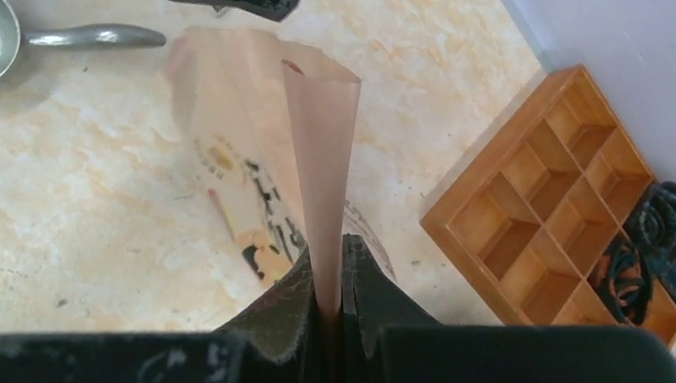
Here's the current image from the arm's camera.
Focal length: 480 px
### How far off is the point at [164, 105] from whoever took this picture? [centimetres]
40.7 centimetres, roughly.

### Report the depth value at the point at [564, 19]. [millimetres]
I'd say 535 millimetres.

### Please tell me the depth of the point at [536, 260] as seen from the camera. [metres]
Depth: 0.554 metres.

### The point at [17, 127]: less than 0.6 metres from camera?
yes

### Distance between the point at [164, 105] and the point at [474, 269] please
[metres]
Somewhere around 0.331 metres.

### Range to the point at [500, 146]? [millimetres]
Its depth is about 506 millimetres.

